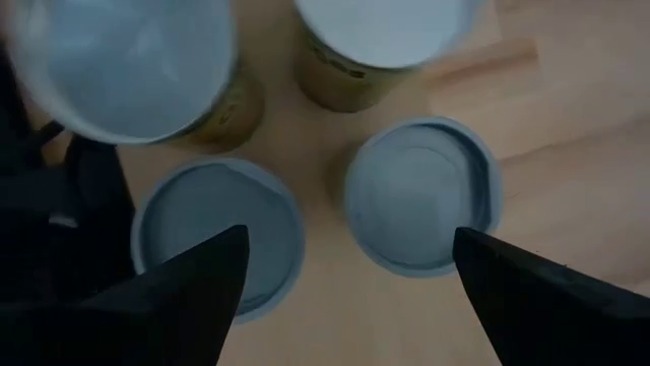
Prompt: Of the two sideways gaps around the dull grey lid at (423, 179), is the gap to the left border the smaller one?
Response: No

Prompt: Is a left pan the correct fix for the dull grey lid being off-centre?
Response: No

